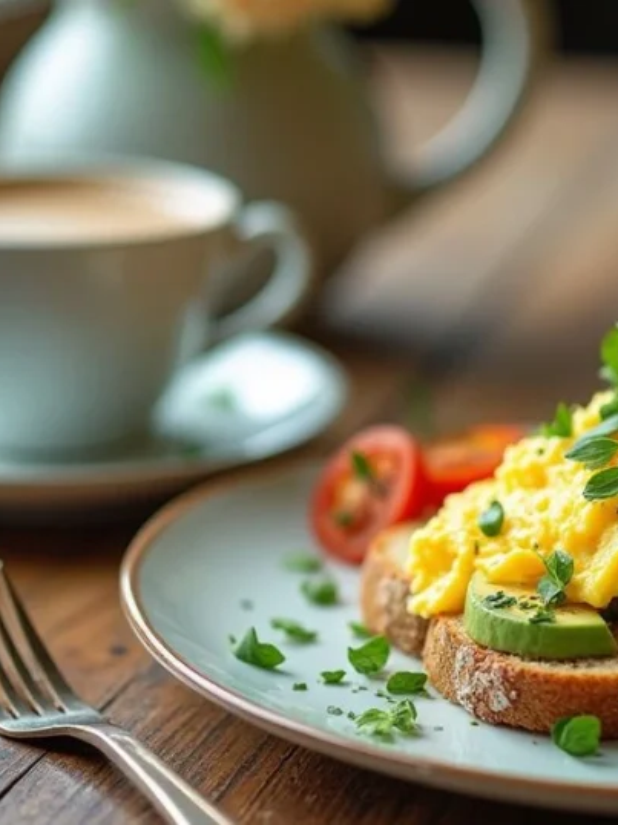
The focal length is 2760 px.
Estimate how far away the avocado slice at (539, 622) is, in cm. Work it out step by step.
Edges: (464, 601), (617, 649)
Physical size ~ 3.0 cm
Size in pixels = sqrt((617 - 464)**2 + (649 - 601)**2) = 160 px
Distance from the camera = focal length * physical size / size in pixels = 2760 * 3.0 / 160 = 51.8 cm
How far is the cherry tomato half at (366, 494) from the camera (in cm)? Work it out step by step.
Edges: (312, 535), (420, 447)
Physical size ~ 3.1 cm
Size in pixels = sqrt((420 - 312)**2 + (535 - 447)**2) = 139 px
Distance from the camera = focal length * physical size / size in pixels = 2760 * 3.1 / 139 = 61.6 cm
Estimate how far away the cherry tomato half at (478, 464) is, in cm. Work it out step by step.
Edges: (425, 483), (524, 429)
Physical size ~ 2.5 cm
Size in pixels = sqrt((524 - 425)**2 + (483 - 429)**2) = 113 px
Distance from the camera = focal length * physical size / size in pixels = 2760 * 2.5 / 113 = 61.1 cm
